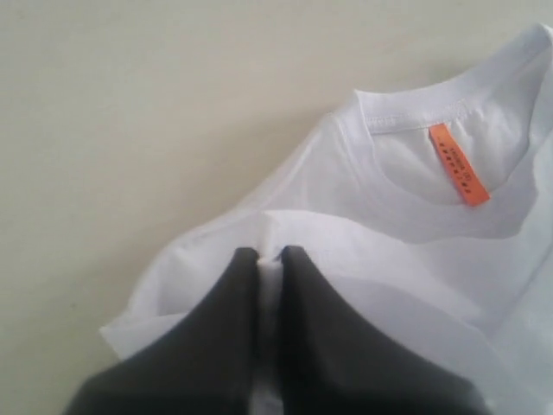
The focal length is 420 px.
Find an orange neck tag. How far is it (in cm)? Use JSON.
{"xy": [471, 189], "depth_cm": 26.8}
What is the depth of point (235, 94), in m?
0.244
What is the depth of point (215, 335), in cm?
7.5
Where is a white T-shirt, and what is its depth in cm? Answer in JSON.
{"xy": [396, 229], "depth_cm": 24.8}
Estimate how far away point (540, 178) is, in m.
0.287
